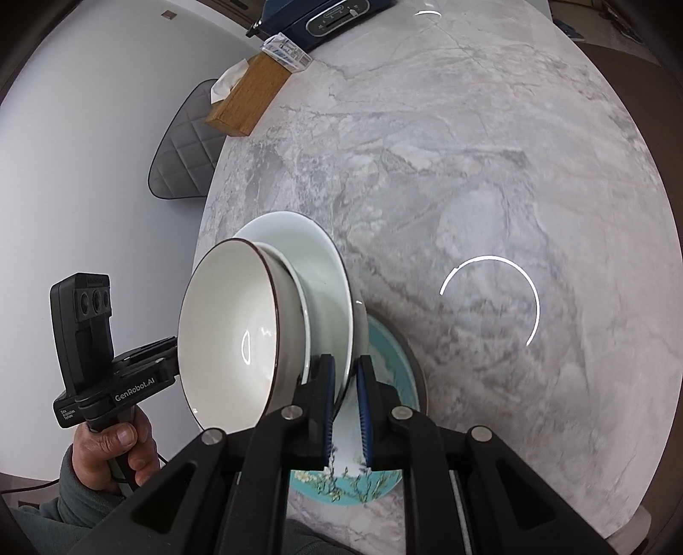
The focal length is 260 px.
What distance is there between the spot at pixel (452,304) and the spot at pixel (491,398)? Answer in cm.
8.5
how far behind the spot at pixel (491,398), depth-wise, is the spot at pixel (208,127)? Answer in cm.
51.7
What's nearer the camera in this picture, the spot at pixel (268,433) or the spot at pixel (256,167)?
spot at pixel (268,433)
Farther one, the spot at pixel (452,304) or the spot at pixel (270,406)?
spot at pixel (452,304)
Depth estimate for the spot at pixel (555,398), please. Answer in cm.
14.0
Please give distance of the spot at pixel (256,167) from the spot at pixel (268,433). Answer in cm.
45.4
